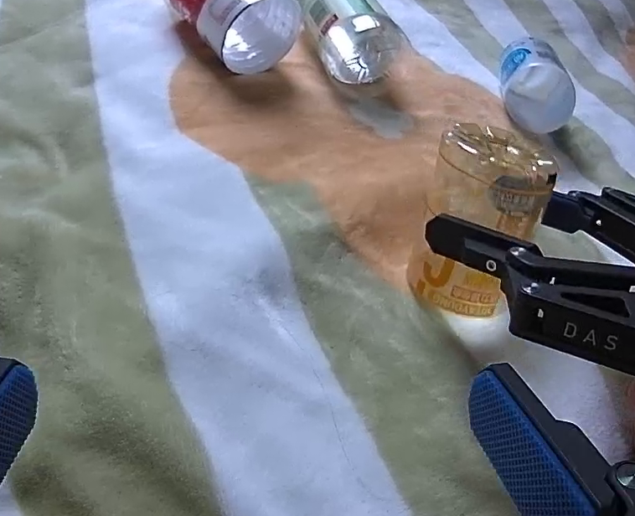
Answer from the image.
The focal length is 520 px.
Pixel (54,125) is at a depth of 258 millimetres.
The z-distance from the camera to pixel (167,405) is 172 millimetres.
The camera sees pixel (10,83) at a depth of 270 millimetres.
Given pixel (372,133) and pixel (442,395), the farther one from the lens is pixel (372,133).
